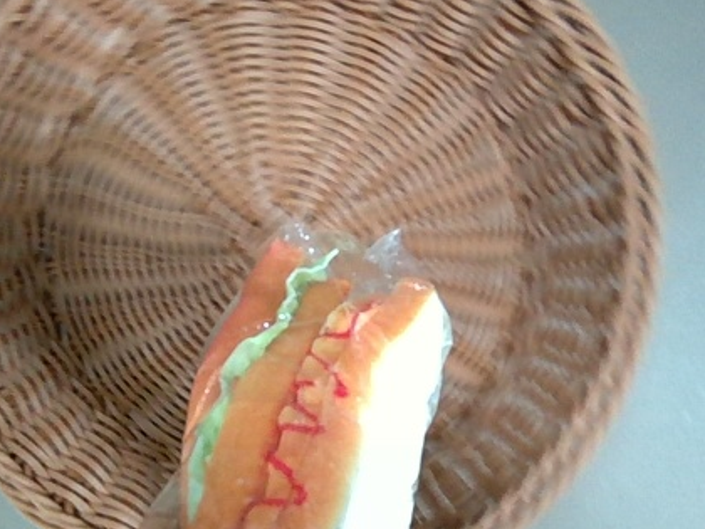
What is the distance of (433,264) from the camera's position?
290 mm

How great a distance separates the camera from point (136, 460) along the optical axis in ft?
0.941

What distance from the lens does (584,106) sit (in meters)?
0.255

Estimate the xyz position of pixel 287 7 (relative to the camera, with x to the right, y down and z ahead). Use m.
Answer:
(-0.028, -0.108, 0.279)

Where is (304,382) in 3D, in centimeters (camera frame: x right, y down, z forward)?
(-1.0, 2.4, 13.4)

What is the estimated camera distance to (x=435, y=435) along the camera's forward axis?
0.983ft

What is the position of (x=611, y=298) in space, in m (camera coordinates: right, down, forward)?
(0.103, 0.014, 0.263)

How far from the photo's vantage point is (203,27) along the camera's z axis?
27.6cm

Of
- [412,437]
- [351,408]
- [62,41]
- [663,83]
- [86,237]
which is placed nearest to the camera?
[351,408]

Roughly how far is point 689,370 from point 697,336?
0.056 feet

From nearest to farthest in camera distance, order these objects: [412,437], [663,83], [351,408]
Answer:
1. [351,408]
2. [412,437]
3. [663,83]

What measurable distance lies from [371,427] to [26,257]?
20.7 cm

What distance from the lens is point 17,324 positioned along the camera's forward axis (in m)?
0.270

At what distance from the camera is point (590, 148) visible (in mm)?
261

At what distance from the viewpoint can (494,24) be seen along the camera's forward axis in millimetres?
260

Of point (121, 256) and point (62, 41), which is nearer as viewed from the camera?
point (62, 41)

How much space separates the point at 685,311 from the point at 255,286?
9.67 inches

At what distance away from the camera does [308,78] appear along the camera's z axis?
10.99 inches

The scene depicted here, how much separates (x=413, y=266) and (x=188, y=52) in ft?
0.434

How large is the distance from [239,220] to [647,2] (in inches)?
8.25

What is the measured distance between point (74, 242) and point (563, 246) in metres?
0.211

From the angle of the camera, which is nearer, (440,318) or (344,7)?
(440,318)

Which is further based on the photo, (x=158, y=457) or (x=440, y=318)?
(x=158, y=457)
